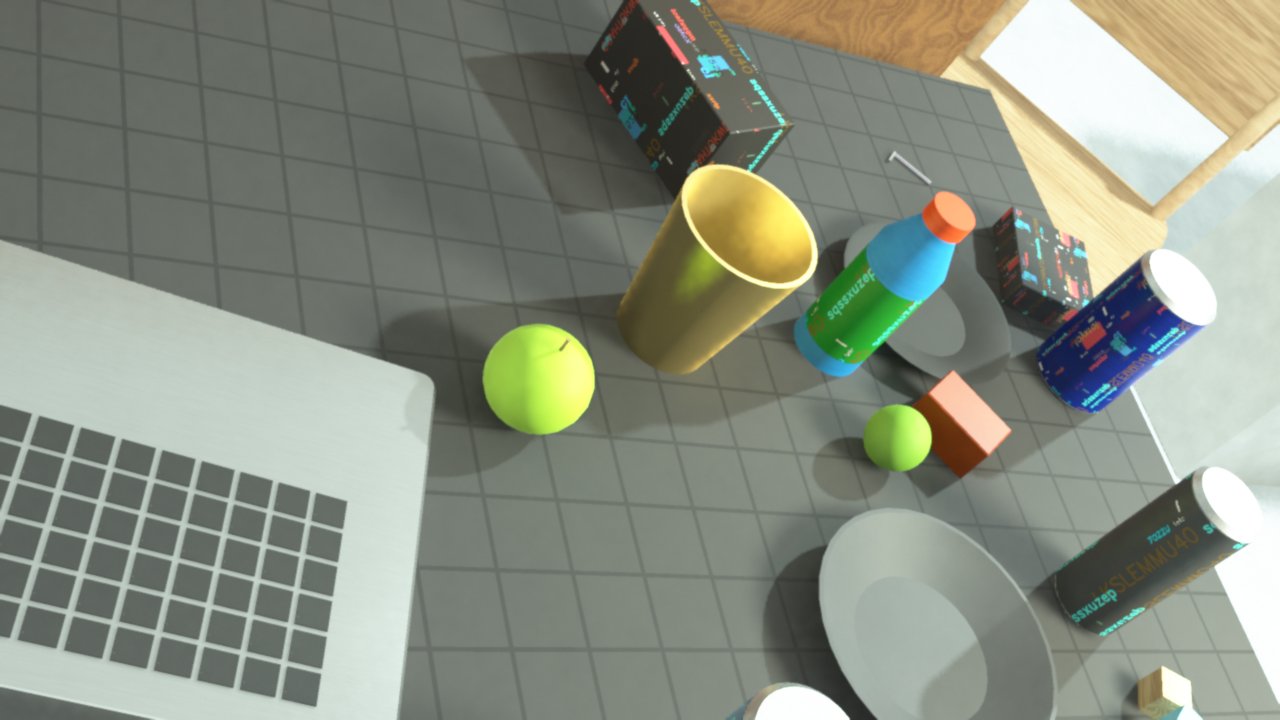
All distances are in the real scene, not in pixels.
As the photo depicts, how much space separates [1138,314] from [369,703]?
0.62 meters

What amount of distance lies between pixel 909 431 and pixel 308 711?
43.2cm

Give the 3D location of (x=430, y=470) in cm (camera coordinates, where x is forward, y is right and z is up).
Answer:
(79.6, -11.1, -5.9)

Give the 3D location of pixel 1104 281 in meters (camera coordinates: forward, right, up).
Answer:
(2.121, 0.658, 0.111)

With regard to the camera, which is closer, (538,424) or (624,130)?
(538,424)

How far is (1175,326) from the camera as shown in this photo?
1035 mm

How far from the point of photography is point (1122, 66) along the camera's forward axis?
3.66 meters

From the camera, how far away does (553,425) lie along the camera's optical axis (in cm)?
81.7

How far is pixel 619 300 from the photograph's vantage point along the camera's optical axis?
944 mm

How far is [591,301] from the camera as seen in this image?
93.1 cm

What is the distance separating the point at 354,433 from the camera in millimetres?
771

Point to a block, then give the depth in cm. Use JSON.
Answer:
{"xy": [1162, 693], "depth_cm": 94.1}

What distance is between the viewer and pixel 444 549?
30.37 inches

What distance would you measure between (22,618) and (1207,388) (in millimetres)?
2444

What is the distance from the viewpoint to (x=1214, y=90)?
2.17 meters

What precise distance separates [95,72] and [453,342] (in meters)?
0.25

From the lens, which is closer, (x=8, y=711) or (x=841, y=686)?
(x=8, y=711)

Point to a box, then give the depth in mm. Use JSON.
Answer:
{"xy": [686, 89], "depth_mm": 999}

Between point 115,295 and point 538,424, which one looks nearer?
point 115,295
